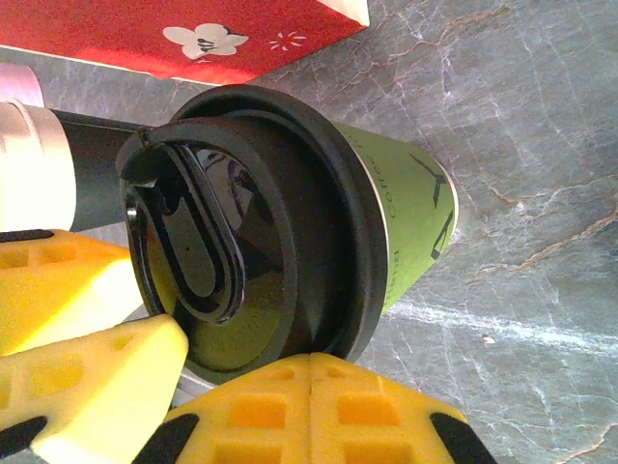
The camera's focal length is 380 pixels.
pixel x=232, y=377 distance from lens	0.097 metres
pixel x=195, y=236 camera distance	0.095 metres
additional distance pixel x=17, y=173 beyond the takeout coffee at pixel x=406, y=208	0.087 metres
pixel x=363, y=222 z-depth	0.082 metres
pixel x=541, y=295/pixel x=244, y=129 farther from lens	pixel x=541, y=295
